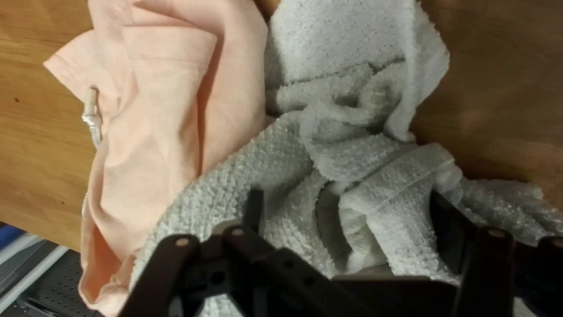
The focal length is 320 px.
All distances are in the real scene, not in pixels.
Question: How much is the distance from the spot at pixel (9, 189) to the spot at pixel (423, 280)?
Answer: About 22 inches

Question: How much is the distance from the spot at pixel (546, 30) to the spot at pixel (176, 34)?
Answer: About 6 inches

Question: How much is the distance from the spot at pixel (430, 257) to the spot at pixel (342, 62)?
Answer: About 4 inches

